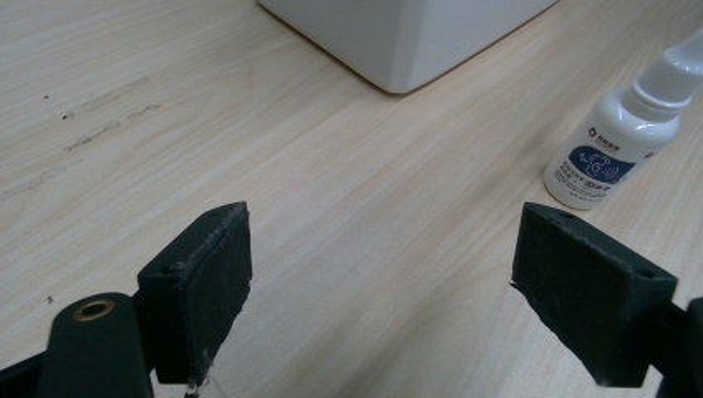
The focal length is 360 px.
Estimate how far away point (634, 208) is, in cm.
18.2
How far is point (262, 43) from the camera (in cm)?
24.1
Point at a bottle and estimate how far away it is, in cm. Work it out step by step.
Pixel: (617, 141)
Edge pixels: (609, 91), (660, 150)
Size in pixels = √((660 − 609)² + (150 − 91)²) = 78 px
Actual size ≈ 2.9 cm
Distance from the camera = focal length × actual size ÷ size in pixels = 360 × 2.9 ÷ 78 = 13.4 cm
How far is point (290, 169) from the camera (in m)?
0.184
